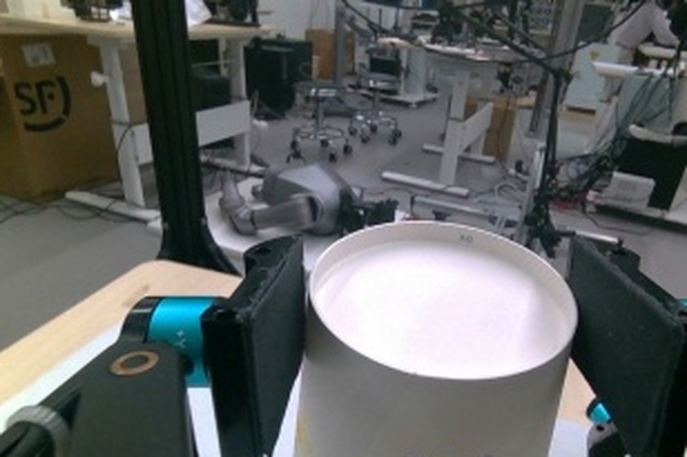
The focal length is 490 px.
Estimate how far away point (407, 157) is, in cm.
310.9
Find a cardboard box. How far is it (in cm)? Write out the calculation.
Pixel: (36, 105)
Endpoints: (5, 37), (38, 198)
Apparent span = sqrt((38 - 5)^2 + (198 - 37)^2) = 164 px
Actual span: about 61.6 cm
Depth = focal length * actual span / apparent span = 490 * 61.6 / 164 = 184.0 cm
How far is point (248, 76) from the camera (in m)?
3.407
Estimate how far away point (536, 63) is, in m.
1.333
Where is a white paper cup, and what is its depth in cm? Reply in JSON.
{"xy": [442, 317], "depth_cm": 8.4}
